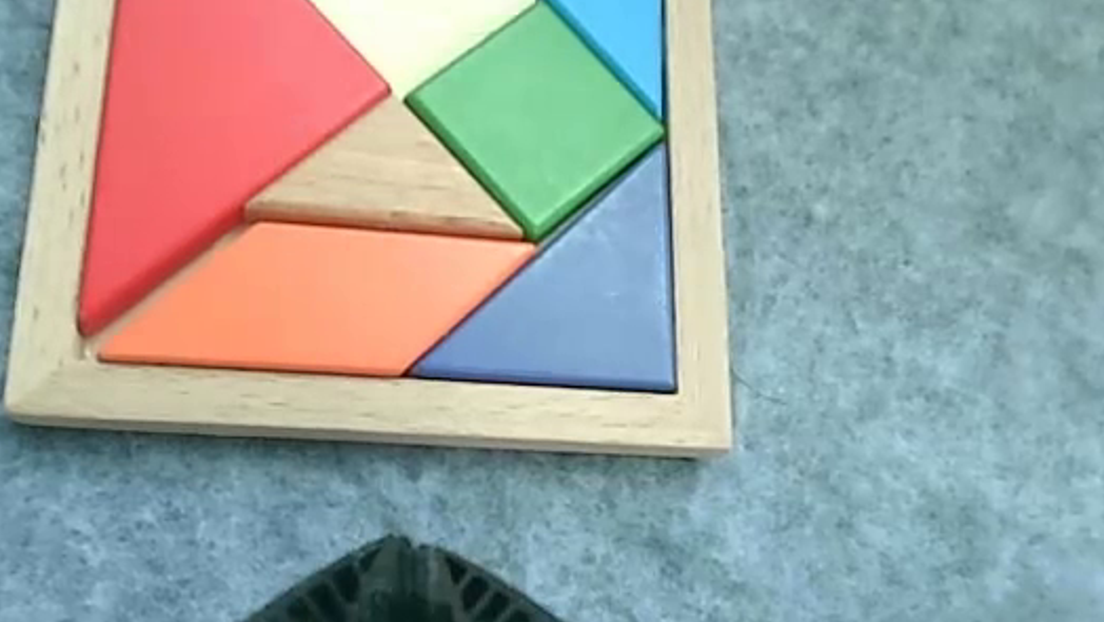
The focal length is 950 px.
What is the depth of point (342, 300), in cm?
16.5
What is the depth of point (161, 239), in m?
0.162
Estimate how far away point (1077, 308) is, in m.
0.204
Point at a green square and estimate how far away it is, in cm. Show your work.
Pixel: (531, 112)
Opposite edges: (474, 49), (602, 189)
Apparent span = √((602 - 474)² + (189 - 49)²) = 190 px
Actual span ≈ 3.6 cm
Depth = focal length × actual span / apparent span = 950 × 3.6 / 190 = 18.0 cm
